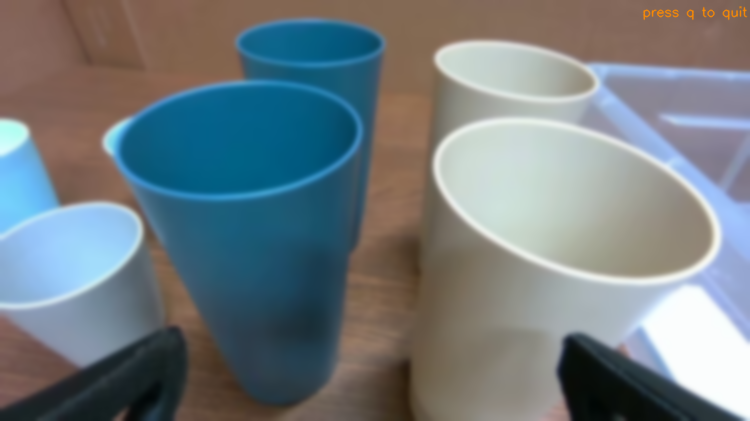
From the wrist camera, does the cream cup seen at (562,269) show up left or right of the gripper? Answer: right
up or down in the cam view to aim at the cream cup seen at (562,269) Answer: up
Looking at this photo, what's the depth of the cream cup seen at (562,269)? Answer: around 0.098 m
